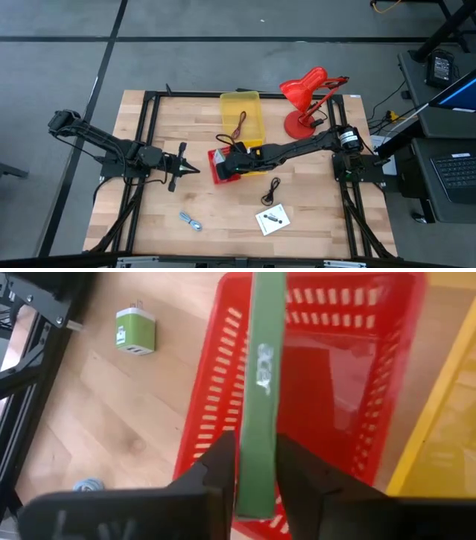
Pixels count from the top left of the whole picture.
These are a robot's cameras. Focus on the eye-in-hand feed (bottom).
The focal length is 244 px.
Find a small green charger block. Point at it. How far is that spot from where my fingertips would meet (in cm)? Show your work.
Where the fingertips would meet: pixel (260, 447), depth ≈ 10.9 cm
Small green charger block: pixel (135, 331), depth ≈ 24.2 cm
Forward = object depth - fingertip depth = 24.2 - 10.9 = 13.3 cm
Right of the fingertips ≈ -11.2 cm
Down from the fingertips ≈ -9.4 cm
Distance = √(forward² + right² + down²) = √(13.3² + (-11.2)² + (-9.4)²) = 19.8 cm
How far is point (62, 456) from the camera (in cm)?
34.2
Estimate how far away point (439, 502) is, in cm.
3.8
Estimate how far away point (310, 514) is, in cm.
6.8
